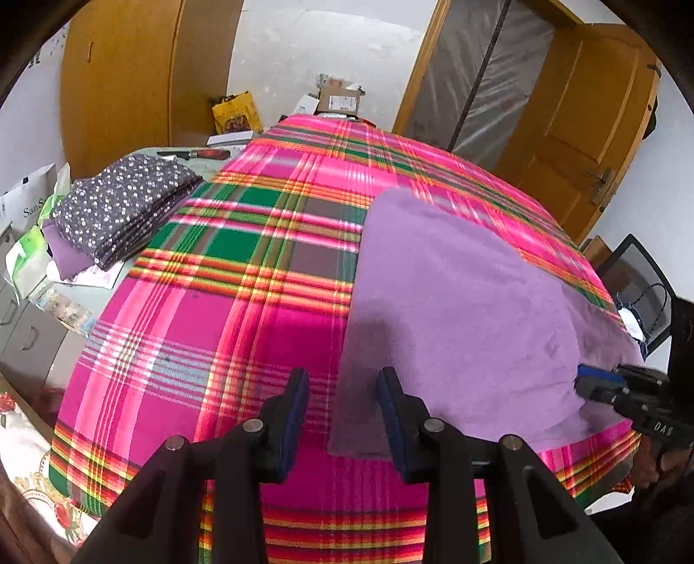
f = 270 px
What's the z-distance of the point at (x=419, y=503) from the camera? ~10.2 cm
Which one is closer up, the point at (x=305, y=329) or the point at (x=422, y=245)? the point at (x=305, y=329)
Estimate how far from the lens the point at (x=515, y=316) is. ~17.3 cm
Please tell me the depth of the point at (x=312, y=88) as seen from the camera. ~102.2 cm
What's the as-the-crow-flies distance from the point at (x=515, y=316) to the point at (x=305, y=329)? ~15.4 cm
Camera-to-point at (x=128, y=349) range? ~11.5 cm
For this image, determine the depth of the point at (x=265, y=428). ~7.4 cm
